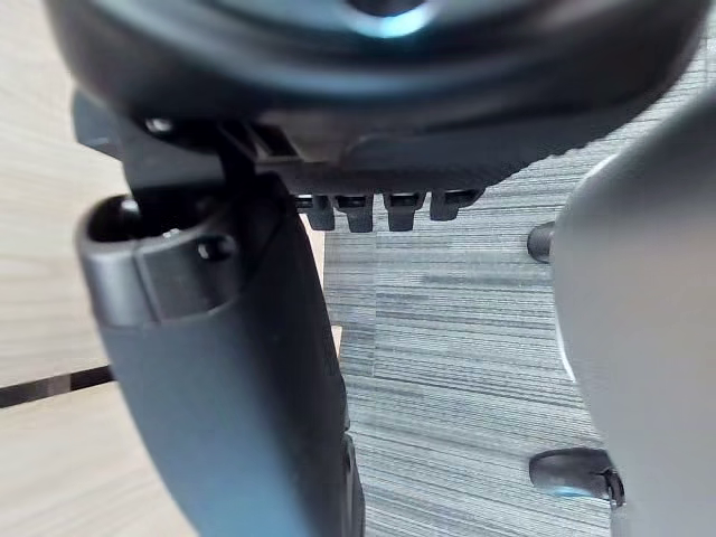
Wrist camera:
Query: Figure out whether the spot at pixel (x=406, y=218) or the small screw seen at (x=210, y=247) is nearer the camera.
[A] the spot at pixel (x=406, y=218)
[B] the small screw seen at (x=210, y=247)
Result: B
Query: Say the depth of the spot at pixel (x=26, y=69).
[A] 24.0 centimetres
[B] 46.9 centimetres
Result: A
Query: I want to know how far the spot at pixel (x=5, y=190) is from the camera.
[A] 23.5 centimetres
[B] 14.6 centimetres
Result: A
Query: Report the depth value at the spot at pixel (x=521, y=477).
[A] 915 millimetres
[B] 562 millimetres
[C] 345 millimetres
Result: B
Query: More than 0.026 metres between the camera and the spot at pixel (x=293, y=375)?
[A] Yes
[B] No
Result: A
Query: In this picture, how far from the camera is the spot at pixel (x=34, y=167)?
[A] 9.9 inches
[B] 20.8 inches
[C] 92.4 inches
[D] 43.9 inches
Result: A
